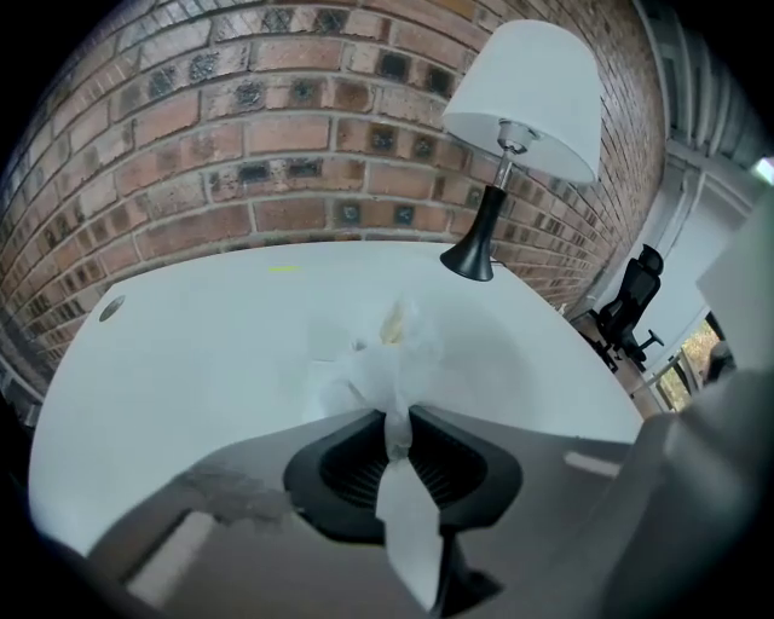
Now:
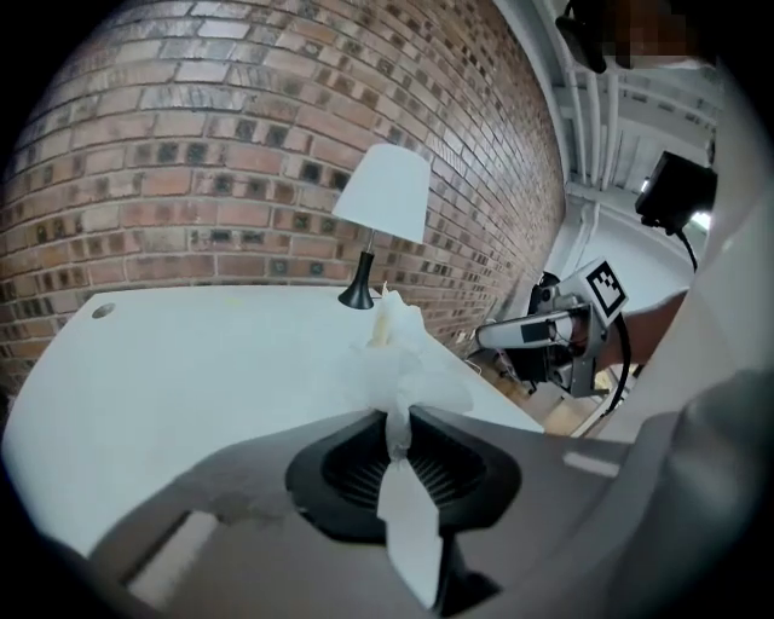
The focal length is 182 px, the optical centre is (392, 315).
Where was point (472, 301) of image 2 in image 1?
[572, 270]
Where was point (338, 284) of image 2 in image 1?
[432, 239]
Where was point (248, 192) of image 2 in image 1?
[292, 100]
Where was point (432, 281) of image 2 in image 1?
[542, 240]
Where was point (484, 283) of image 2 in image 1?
[587, 249]
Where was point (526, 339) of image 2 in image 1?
moved
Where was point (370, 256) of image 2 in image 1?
[500, 194]
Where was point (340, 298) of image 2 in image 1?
[443, 258]
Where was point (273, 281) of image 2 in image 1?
[341, 235]
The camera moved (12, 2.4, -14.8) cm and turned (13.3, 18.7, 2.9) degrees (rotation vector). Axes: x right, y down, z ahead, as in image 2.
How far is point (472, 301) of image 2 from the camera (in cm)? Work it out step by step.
In image 1: (572, 270)
Lens distortion: too large to triangulate
Depth by eye: about 120.7 cm
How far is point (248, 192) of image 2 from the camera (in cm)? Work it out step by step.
In image 1: (292, 100)
Lens distortion: too large to triangulate
Depth by eye: about 29.0 cm
